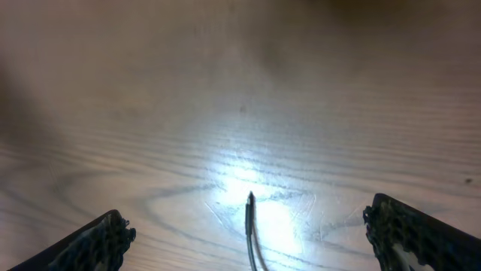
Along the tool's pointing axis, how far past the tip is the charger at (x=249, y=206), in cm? 12.0
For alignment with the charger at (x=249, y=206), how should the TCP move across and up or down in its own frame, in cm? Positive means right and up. (1.1, -9.5)
